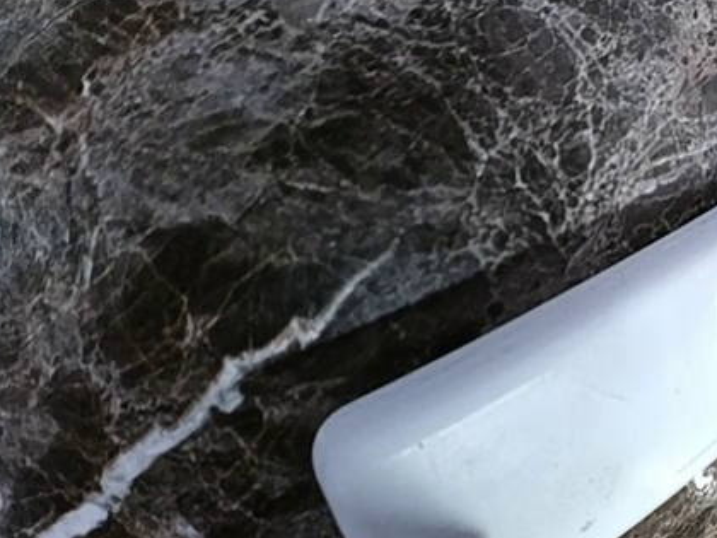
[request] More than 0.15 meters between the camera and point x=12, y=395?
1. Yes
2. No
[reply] 2
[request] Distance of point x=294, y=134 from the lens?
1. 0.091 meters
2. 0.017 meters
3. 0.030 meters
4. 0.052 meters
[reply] 1
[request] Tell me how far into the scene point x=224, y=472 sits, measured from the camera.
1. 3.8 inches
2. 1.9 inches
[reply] 1
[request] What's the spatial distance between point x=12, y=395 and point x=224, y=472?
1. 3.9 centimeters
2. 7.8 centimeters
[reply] 1
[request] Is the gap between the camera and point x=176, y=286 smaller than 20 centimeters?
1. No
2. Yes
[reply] 2
